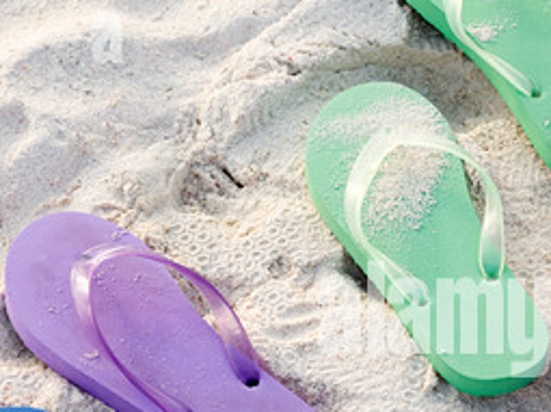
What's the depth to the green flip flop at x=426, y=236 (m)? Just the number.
1.42
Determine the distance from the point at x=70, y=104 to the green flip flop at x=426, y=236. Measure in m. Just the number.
0.31
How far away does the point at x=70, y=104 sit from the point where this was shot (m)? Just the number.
1.50
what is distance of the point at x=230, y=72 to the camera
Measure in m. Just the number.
1.53
